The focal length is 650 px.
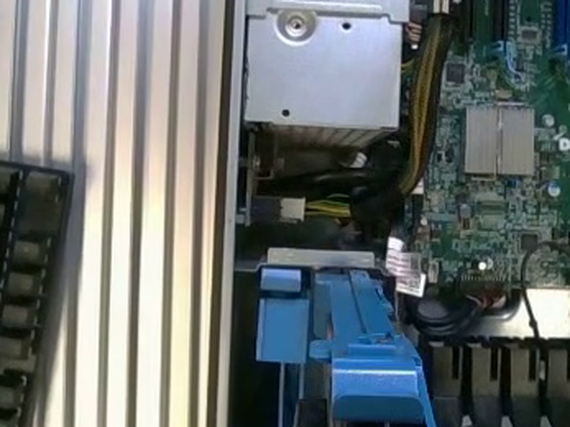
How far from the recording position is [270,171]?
298mm

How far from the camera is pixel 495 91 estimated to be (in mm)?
397

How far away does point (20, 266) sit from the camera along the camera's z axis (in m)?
0.392

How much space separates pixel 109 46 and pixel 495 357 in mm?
300

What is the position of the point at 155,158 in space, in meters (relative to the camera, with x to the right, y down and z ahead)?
(-0.084, -0.036, 0.424)

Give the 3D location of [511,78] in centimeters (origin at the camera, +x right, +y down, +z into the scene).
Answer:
(14.3, -8.6, 39.6)

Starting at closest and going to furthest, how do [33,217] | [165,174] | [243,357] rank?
[243,357] < [33,217] < [165,174]

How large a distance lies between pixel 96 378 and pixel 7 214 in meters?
0.121

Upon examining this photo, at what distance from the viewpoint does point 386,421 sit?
0.112 meters

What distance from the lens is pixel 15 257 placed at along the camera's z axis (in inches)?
15.31

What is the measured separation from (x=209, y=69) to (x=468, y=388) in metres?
0.249

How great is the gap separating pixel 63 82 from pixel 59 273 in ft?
0.400

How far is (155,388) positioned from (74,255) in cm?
10.0

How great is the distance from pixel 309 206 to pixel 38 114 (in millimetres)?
204

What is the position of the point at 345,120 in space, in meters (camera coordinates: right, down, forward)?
(0.024, -0.037, 0.255)

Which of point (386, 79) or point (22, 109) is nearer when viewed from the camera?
point (386, 79)

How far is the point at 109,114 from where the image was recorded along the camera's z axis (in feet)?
1.383

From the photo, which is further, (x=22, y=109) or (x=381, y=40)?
(x=22, y=109)

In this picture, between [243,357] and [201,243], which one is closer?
[243,357]

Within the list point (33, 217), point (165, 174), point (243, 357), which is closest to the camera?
point (243, 357)

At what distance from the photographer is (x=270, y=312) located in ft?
0.875

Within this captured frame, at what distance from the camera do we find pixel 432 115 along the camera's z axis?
1.056ft

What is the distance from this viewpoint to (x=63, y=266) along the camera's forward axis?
0.424m
